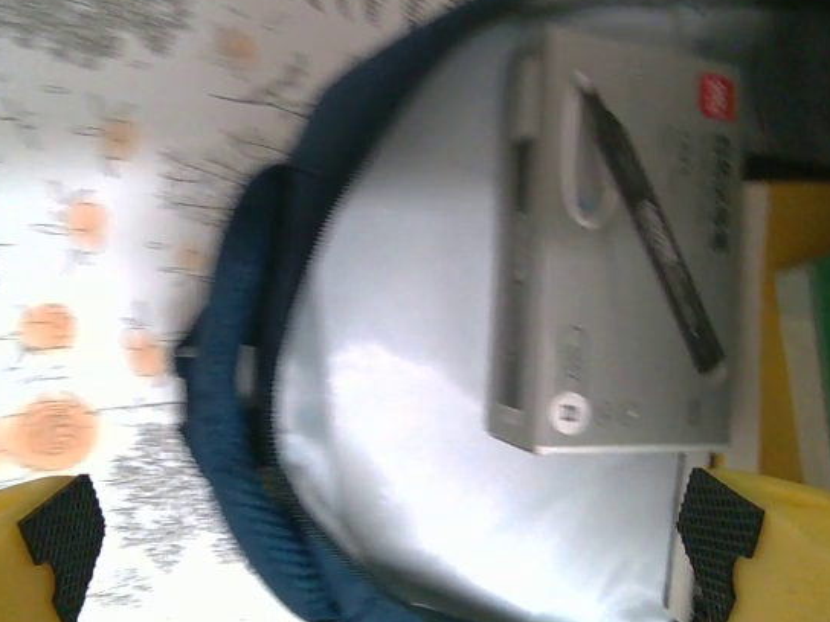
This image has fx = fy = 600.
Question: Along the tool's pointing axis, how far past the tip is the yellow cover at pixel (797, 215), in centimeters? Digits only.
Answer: 15.1

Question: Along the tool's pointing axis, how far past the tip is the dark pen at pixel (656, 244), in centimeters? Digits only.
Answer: 13.3

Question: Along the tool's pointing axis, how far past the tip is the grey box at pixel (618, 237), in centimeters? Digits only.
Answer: 13.0

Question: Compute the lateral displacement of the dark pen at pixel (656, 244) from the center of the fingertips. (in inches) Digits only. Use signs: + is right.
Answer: +3.9

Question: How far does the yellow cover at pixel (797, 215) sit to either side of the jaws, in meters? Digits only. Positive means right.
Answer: +0.162

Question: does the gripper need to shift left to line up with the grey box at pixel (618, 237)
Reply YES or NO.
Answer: NO

